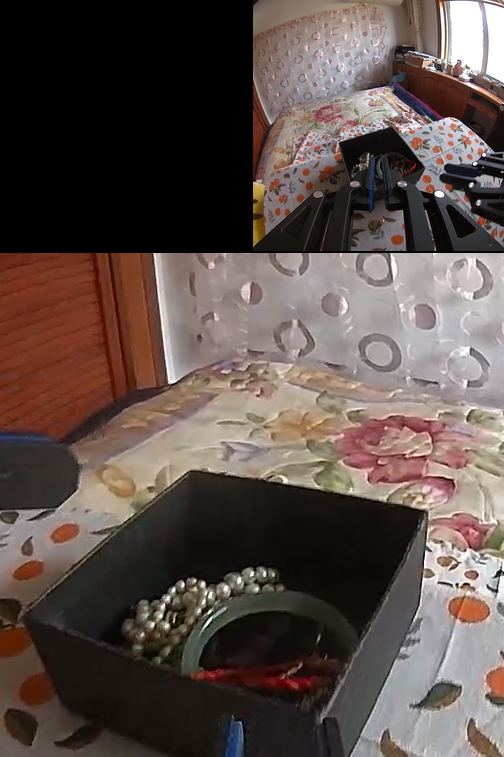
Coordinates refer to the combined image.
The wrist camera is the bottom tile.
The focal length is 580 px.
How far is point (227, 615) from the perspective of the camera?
23.6cm

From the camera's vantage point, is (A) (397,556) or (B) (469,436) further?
(B) (469,436)

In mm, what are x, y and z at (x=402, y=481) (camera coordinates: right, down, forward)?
(257, -44, 975)

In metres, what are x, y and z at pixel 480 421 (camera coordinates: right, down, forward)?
(0.486, -0.192, 1.175)

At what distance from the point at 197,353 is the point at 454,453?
1526 mm

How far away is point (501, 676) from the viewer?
231 millimetres

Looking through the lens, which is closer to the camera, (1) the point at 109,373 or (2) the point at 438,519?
(2) the point at 438,519

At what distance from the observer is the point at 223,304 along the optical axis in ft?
7.230

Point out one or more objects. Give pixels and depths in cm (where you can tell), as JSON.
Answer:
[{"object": "floral quilt", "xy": [469, 467], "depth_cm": 100.4}, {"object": "pearl strand", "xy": [186, 600]}, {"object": "green bangle", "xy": [270, 618]}, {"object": "black box", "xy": [380, 561]}]

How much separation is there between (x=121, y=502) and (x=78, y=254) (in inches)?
25.54

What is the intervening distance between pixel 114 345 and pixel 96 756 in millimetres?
1262

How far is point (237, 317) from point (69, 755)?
216.2 cm

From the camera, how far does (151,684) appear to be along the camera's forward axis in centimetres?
18.8

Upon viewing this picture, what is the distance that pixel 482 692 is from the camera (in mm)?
225

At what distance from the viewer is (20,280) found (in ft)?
3.423

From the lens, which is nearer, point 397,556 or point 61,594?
point 61,594

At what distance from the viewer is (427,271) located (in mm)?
1821

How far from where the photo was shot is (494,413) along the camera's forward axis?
1.190 m
